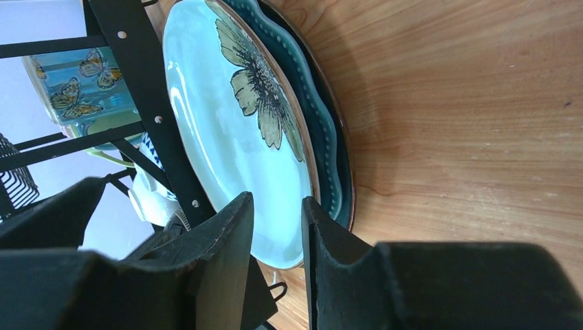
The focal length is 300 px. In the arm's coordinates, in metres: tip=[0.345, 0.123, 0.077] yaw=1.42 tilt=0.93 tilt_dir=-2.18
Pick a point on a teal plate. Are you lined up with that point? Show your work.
Teal plate: at (278, 40)
Where the gripper would land if lowered vertically: (356, 159)
Error right in the picture ≈ -0.024 m
Error up in the picture ≈ 0.070 m
Picture right, in the arm's axes = (cos(yaw), sin(yaw)) = (cos(1.42), sin(1.42)) = (0.150, 0.989)
Picture up, in the arm's axes = (-sin(yaw), cos(yaw)) = (-0.989, 0.150)
Move = error right × picture right + error up × picture up = -0.024 × (0.150, 0.989) + 0.070 × (-0.989, 0.150) = (-0.073, -0.013) m
Goal = tip + move = (0.345, 0.123) + (-0.073, -0.013) = (0.272, 0.110) m
Length of the move = √((-0.073)² + (-0.013)²) = 0.074 m
Lined up (within 0.02 m)? 0.074 ≥ 0.02, so no
